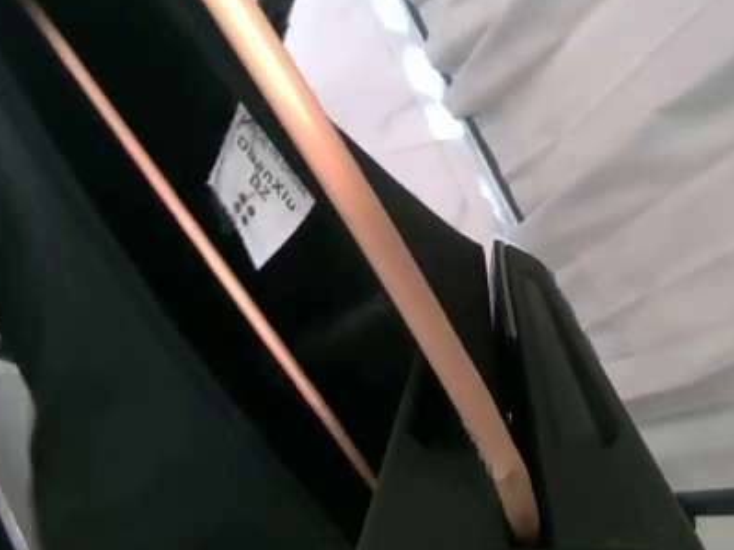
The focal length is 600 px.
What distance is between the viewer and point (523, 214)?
1.462 m

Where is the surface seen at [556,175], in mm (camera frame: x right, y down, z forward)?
(451, -237, 1380)

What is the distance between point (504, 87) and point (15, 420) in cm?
118.3

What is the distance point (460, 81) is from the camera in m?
1.465

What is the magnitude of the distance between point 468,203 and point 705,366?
65.4 cm

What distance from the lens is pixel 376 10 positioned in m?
1.585

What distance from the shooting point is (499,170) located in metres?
1.498

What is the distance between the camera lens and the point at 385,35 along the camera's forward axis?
1.564 m

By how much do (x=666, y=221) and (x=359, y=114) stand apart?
74.2 cm

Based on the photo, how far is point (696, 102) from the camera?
1035 millimetres

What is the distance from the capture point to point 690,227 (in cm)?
114.1

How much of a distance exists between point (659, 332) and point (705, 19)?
0.639 metres

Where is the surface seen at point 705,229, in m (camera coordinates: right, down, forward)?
(0.675, -0.093, 1.117)

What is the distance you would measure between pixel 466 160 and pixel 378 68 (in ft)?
1.051

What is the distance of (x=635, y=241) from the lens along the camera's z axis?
125.2 centimetres

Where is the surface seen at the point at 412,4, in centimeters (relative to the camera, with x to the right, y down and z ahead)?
(12.5, -72.5, 159.6)

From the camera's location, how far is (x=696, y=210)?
44.19 inches

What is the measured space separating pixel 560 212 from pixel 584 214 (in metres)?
0.056
